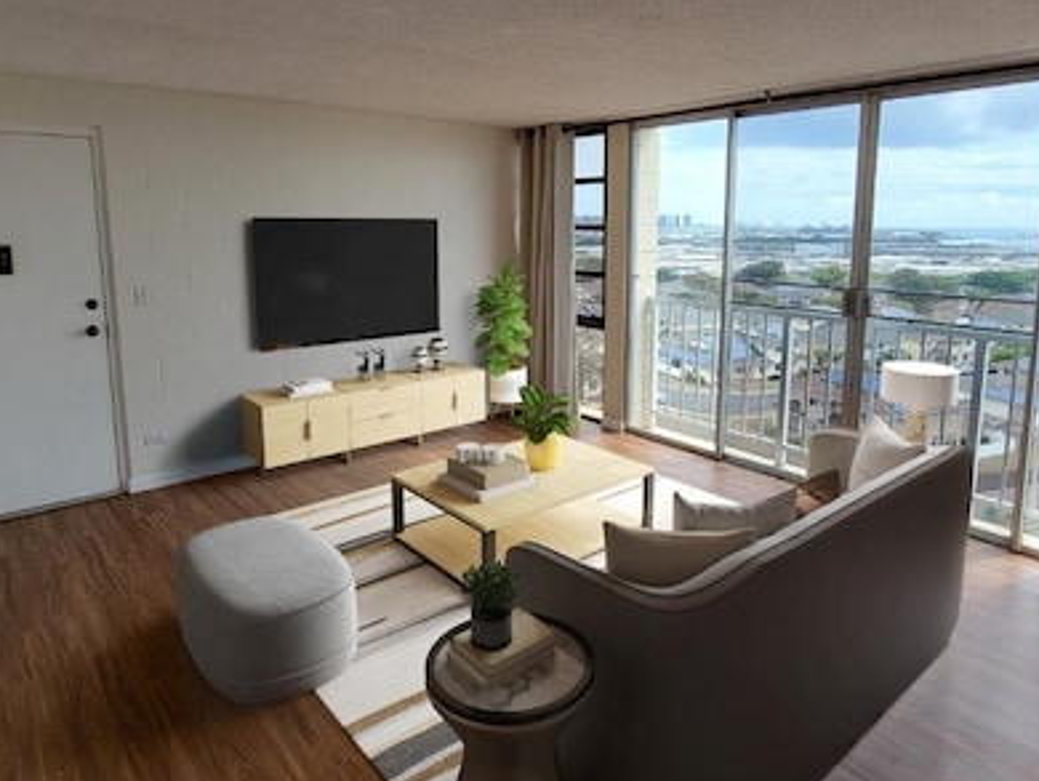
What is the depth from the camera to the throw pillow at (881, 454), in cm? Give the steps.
Edge pixels: (846, 488), (924, 447)
Real size parallel to the image plane ≈ 31.9 cm
Apparent size = √((924 − 846)² + (488 − 447)²) = 88 px
Focal length ≈ 740 px
Distance = focal length × real size ÷ apparent size = 740 × 31.9 ÷ 88 = 268.2 cm
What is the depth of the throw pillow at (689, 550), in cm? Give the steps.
Edge pixels: (602, 531), (757, 539)
Real size parallel to the image plane ≈ 39.9 cm
Apparent size = √((757 − 602)² + (539 − 531)²) = 155 px
Distance = focal length × real size ÷ apparent size = 740 × 39.9 ÷ 155 = 190.5 cm
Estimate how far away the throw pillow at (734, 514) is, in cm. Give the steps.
Edge pixels: (672, 516), (796, 511)
Real size parallel to the image plane ≈ 37.0 cm
Apparent size = √((796 − 672)² + (516 − 511)²) = 124 px
Distance = focal length × real size ÷ apparent size = 740 × 37.0 ÷ 124 = 220.8 cm
